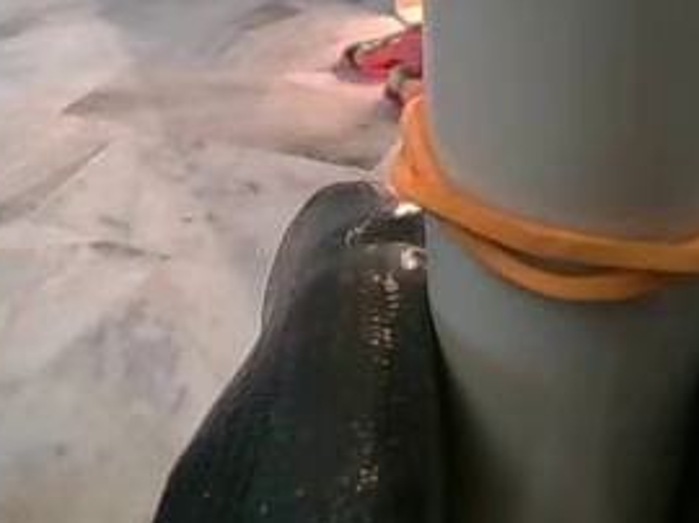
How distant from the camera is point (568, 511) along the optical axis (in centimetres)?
7.7

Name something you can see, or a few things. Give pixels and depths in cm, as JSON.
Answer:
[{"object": "broom handle", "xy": [578, 192], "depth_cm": 5.8}]

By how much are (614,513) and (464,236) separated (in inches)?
1.08

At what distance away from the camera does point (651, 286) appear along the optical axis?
62mm

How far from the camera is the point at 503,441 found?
0.07 meters

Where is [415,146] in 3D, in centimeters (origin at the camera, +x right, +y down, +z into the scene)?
(0.4, -0.8, 6.8)

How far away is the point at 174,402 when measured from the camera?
4.184ft

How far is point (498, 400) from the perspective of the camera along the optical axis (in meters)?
0.07

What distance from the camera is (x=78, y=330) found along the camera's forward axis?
1.40m

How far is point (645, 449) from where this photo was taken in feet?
0.24

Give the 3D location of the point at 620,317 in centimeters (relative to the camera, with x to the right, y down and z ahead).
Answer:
(1.7, 0.3, 6.4)

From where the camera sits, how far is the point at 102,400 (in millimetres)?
1289
